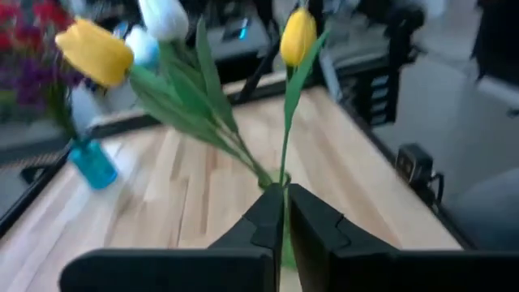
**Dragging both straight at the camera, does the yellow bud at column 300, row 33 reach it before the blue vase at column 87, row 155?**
Yes

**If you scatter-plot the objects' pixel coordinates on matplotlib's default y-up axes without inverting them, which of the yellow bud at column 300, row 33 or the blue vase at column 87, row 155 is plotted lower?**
The yellow bud

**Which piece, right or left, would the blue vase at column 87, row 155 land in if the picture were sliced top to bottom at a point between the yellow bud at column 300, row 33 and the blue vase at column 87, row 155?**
Left

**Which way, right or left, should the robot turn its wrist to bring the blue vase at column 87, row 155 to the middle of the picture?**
Left

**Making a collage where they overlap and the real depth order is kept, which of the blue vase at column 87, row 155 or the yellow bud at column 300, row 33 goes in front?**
The yellow bud

